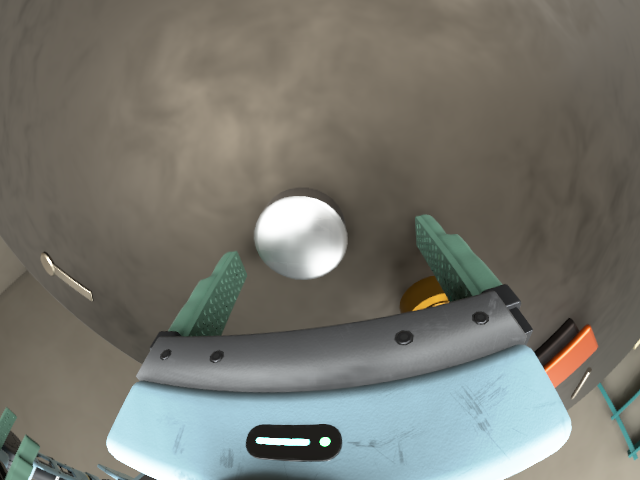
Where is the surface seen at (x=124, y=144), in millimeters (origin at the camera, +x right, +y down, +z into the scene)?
(-143, -70, 137)

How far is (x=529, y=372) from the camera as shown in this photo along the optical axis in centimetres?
3.4

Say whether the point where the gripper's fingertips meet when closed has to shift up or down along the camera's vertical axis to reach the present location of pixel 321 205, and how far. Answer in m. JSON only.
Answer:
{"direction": "up", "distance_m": 0.024}

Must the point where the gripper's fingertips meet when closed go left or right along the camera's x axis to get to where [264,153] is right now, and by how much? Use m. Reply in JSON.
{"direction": "left", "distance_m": 0.037}

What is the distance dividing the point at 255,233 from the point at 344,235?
0.172 feet

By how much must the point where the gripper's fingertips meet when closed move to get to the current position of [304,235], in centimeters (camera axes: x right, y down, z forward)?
(-1.2, -0.7, -0.8)

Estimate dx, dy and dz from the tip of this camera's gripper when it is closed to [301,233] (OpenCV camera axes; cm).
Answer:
(-1.4, -0.9, -0.8)

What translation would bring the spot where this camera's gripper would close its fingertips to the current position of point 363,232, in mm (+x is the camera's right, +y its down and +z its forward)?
(25, -10, 12)

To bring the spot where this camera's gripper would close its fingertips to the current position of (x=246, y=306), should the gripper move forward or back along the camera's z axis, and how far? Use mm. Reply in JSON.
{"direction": "forward", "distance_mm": 47}

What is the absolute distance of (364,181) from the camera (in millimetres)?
149

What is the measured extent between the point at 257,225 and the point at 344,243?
0.171 feet

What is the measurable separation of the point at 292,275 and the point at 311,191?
5.4 cm

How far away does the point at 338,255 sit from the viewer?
0.15m

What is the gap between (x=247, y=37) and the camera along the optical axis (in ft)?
0.36

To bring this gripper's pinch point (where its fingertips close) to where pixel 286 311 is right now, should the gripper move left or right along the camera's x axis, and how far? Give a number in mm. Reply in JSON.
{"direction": "left", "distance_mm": 31}

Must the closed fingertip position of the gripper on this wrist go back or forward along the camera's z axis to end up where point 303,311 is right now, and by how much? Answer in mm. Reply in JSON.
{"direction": "forward", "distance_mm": 46}

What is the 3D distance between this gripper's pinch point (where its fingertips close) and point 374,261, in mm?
43

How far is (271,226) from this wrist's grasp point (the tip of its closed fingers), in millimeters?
35

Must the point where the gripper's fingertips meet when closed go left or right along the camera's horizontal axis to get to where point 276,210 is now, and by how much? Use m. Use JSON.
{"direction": "left", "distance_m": 0.028}

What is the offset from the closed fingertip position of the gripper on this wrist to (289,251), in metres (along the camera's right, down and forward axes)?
(-0.022, 0.002, -0.002)
